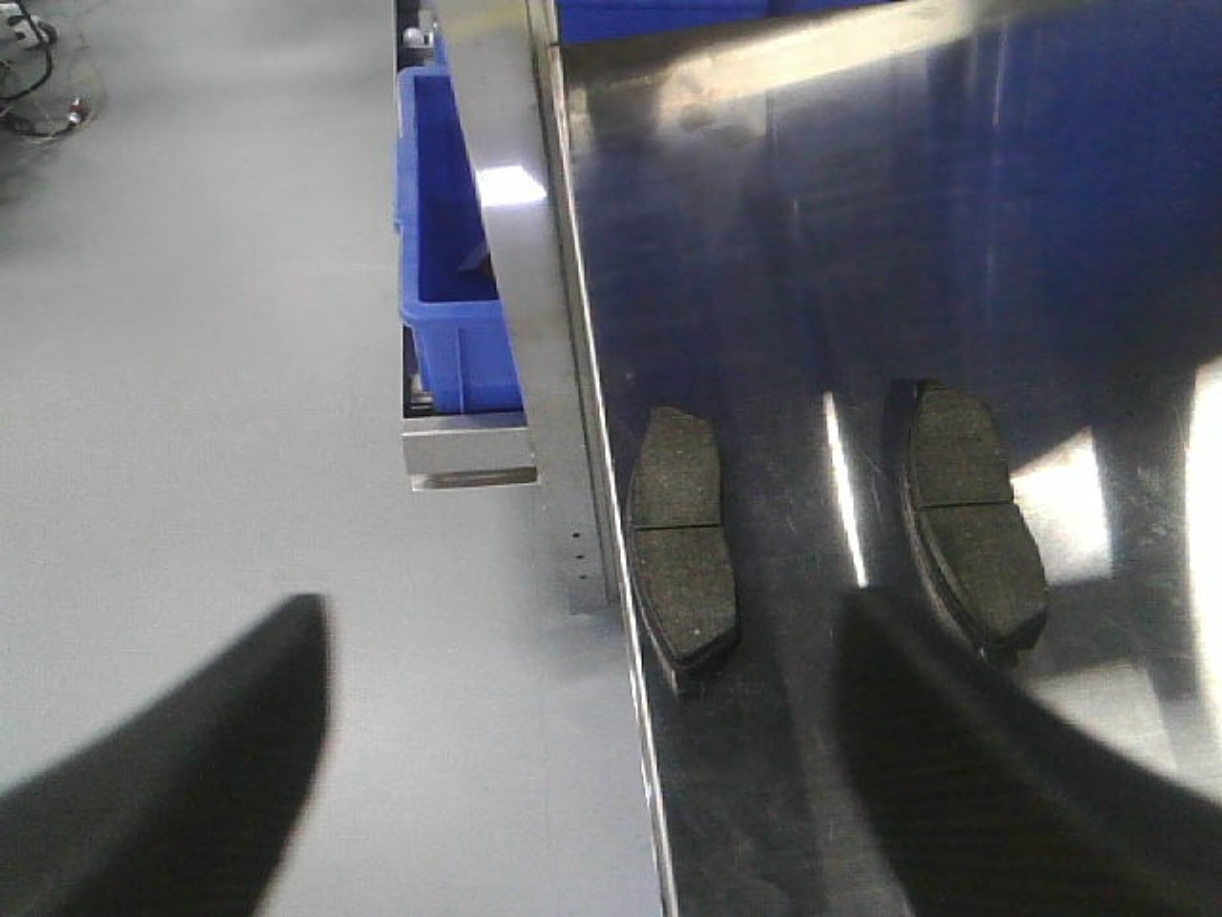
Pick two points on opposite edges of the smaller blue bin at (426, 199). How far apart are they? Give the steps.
Real size ≈ 35.9 cm
Edge pixels: (399, 82), (475, 412)
Size in the image = √((475 − 399)² + (412 − 82)²) = 339 px
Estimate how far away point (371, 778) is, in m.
1.07
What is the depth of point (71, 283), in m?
1.56
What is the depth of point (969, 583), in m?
0.31
